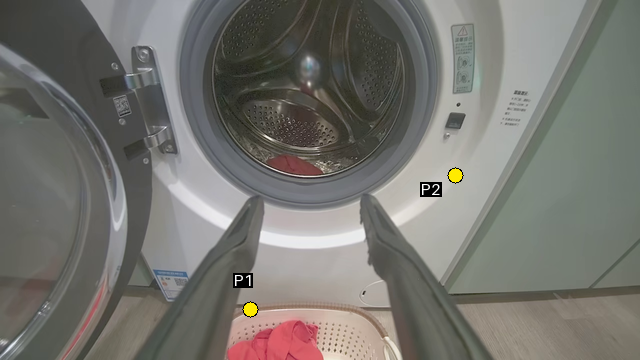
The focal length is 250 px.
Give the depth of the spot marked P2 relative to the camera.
14.8 inches.

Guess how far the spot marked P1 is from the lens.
17.2 inches.

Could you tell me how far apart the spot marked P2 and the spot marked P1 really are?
16.3 inches.

